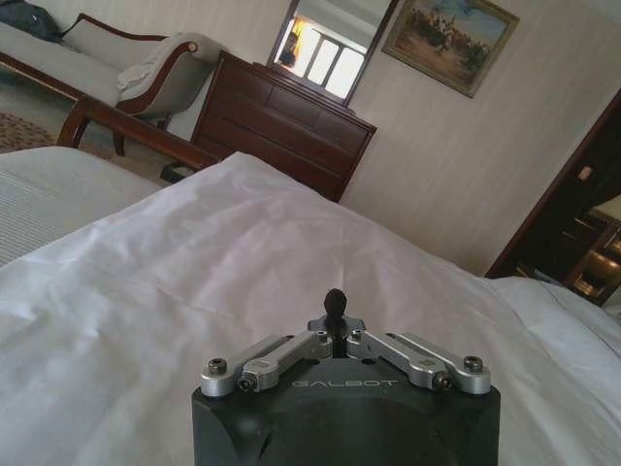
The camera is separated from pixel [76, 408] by 30.3 cm.
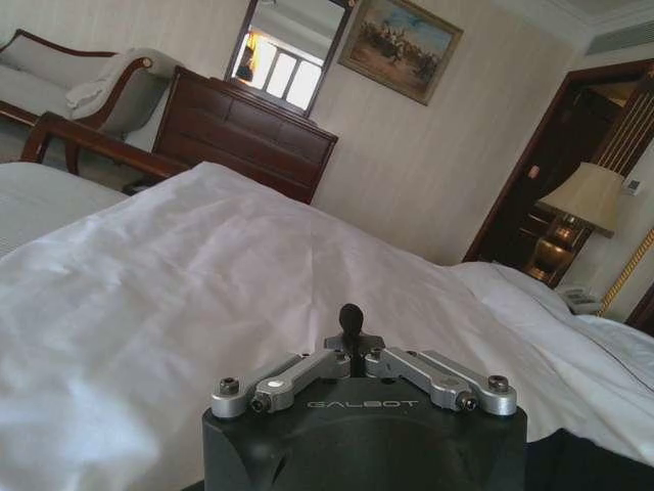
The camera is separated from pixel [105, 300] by 46.6 cm.
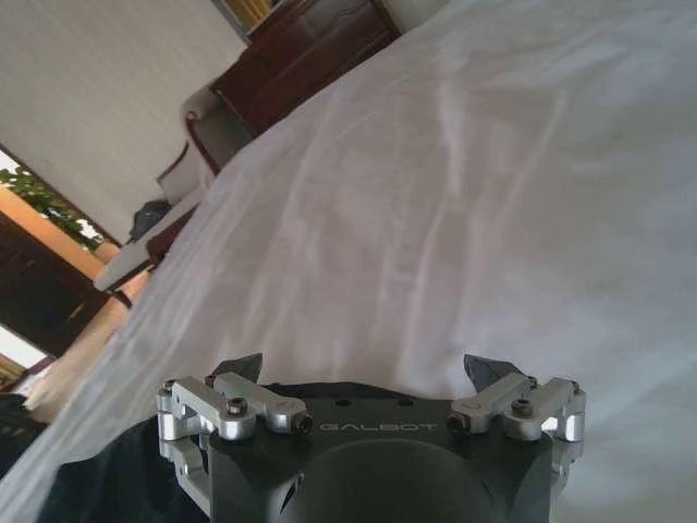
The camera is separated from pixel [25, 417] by 279.5 cm.
